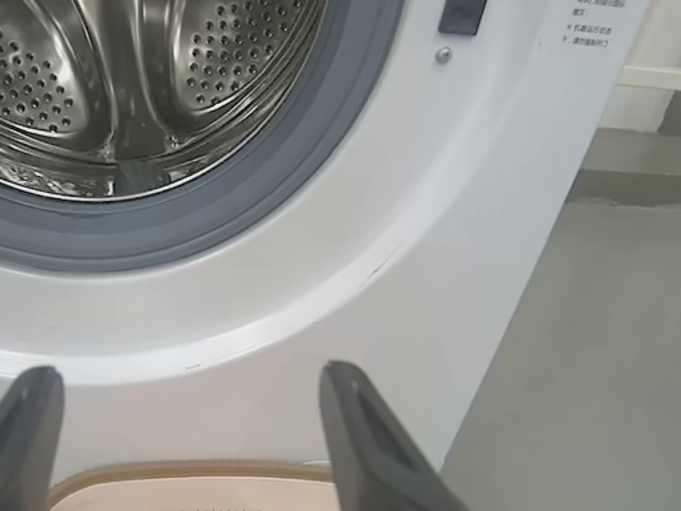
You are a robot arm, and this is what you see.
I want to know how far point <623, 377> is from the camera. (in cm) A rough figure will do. The depth is 107 cm.
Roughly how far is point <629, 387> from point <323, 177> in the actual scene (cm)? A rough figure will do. They're about 81 cm apart.
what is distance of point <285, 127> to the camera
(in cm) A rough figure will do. Looks like 40 cm.
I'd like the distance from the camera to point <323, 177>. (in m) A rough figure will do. Close to 0.41 m.
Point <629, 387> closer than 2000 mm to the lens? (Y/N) Y.
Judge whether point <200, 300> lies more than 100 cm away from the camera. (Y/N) N.
